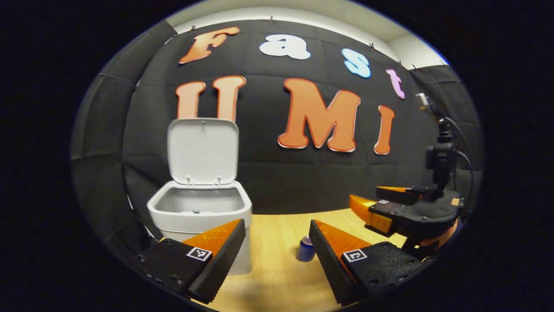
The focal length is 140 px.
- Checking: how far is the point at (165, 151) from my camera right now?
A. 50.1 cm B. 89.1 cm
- A
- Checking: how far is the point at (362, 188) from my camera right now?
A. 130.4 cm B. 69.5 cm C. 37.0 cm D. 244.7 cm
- B
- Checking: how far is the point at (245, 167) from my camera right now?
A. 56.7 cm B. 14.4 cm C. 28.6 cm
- A
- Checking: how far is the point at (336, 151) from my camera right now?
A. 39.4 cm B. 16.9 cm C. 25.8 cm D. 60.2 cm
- D
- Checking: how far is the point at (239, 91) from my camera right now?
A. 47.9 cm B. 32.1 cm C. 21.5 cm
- A
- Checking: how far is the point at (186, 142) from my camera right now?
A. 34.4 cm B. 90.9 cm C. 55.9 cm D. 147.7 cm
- A
